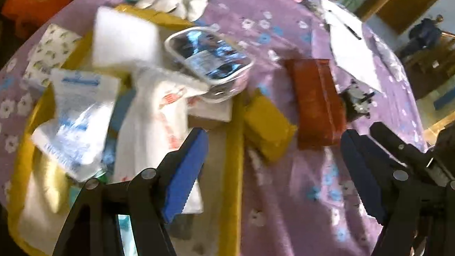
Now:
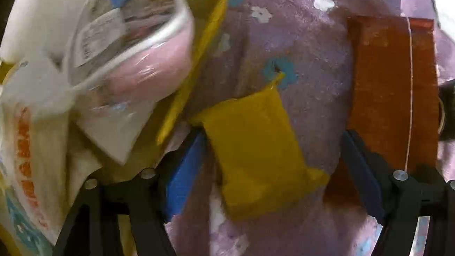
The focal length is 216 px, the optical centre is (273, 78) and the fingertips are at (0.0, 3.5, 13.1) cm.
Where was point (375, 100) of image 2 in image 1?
[309, 101]
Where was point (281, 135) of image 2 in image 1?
[278, 116]
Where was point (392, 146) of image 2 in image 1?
[322, 122]
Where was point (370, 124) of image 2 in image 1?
[309, 112]
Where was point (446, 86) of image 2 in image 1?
[343, 91]
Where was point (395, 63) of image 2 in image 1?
[314, 82]
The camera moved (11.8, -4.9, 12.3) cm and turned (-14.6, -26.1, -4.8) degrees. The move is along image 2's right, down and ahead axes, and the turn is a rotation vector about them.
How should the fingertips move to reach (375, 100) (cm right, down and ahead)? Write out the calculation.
Match in image 1: (309, 101)
Lens distortion: too large to triangulate
Depth ≈ 14.0 cm
Right of the camera ≈ 7.2 cm
Down from the camera ≈ 1.6 cm
Offset = (right, down, depth) − fingertips = (7.2, 1.6, 14.0) − (0.0, 3.5, 13.1) = (7.2, -1.9, 0.9) cm
Between the fingers? no
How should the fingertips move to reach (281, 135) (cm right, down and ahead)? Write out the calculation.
Match in image 1: (278, 116)
Lens distortion: small
Corrected for the turn = (278, 116) rotated by (14.6, 26.1, 4.8) degrees = (383, 66)
Parallax in x = 383 − 281 = 102 px
Pixels from centre = 383 − 273 = 110 px
Depth = (focal length × move right − pixels from centre × move ahead) / parallax = (216 × 11.8 − 110 × 12.3) / 102 = (2548.8 − 1353) / 102 = 1195.8 / 102 = 11.7 cm
Right of the camera = (x − centre x) × depth / focal length = (281 − 273) × 11.7 / 216 = 0.4 cm
Down from the camera = (y − centre y) × depth / focal length = (135 − 78) × 11.7 / 216 = 3.1 cm
Offset = (right, down, depth) − fingertips = (0.4, 3.1, 11.7) − (0.0, 3.5, 13.1) = (0.4, -0.4, -1.4) cm
Between the fingers? yes
